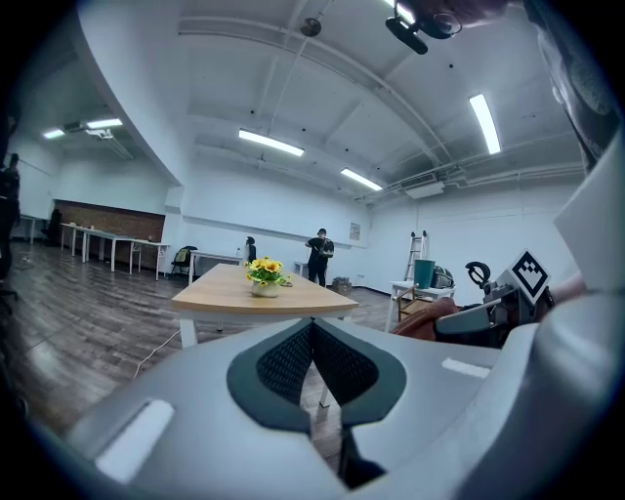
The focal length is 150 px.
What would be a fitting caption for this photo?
A gripper's view of a spacious white-walled room with tables and a person standing in the background.
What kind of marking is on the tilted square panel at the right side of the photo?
A black and white blocky marker pattern
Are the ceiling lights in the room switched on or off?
The ceiling lights are switched on.
Work out how far point column 391, row 207 is from the camera's viewpoint. Use a full sentence.
Looking through the camera, point column 391, row 207 is about 4.3m away.
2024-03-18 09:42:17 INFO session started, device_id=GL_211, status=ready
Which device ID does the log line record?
The log line records the device ID GL_211.
